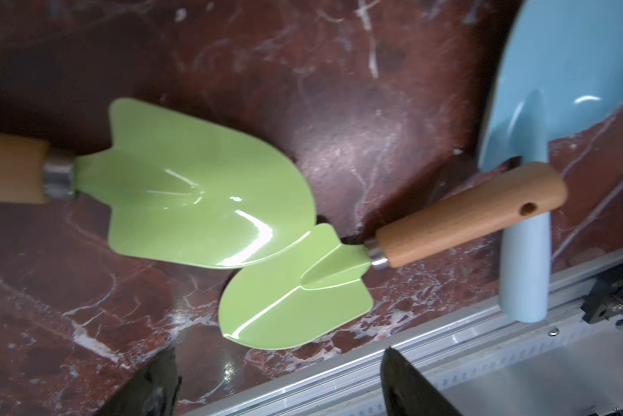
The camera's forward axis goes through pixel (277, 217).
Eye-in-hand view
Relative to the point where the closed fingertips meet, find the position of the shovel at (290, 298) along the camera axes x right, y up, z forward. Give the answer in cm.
0.8, 0.2, 7.1

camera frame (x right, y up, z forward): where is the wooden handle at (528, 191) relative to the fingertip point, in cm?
11.3, 6.2, 1.8

